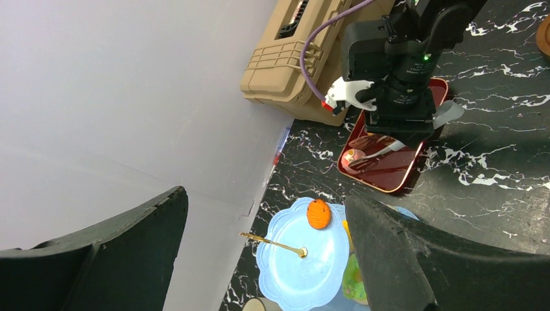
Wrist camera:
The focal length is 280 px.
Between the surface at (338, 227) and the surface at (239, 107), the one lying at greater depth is the surface at (239, 107).
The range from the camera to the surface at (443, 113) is 0.450 m.
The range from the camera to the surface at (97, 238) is 0.079 m.
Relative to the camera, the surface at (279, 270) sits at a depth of 0.400 m.
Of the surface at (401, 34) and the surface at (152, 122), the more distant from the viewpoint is the surface at (152, 122).
